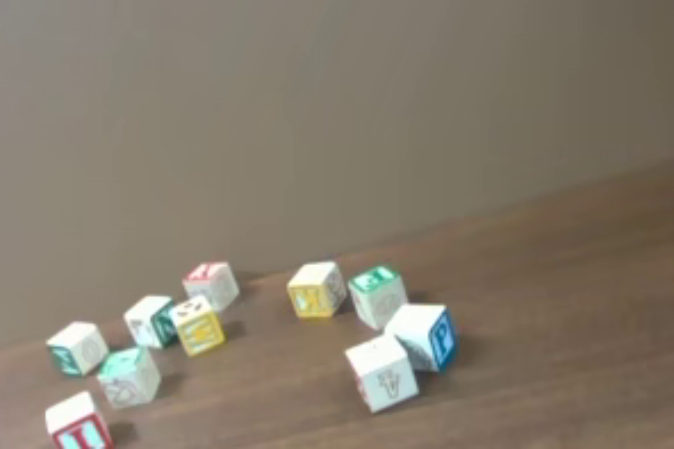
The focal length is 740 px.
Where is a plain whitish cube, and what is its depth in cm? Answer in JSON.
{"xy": [379, 356], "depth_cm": 42.5}
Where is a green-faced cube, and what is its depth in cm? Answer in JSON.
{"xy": [379, 288], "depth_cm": 50.0}
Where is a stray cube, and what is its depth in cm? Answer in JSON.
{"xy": [74, 420], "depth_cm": 46.1}
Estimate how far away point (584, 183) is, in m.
0.62
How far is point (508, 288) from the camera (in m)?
0.51
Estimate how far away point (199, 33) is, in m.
0.56
